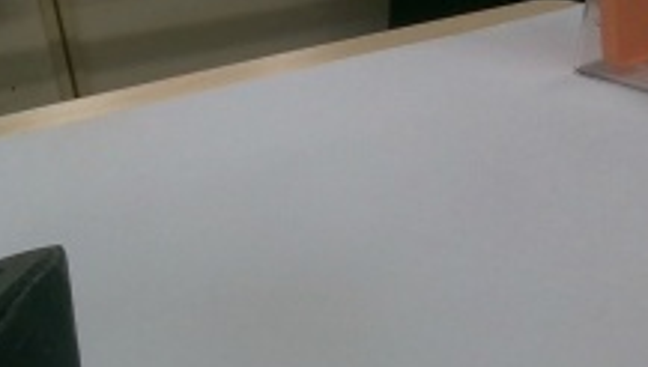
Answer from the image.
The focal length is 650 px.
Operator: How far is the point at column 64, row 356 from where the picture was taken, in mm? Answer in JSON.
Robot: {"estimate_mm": 84}
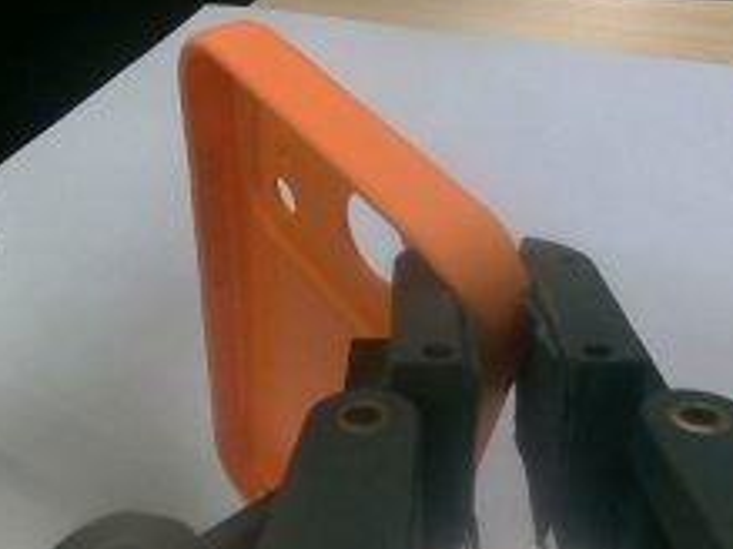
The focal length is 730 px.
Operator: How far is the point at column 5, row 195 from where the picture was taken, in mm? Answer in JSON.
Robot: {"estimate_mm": 502}
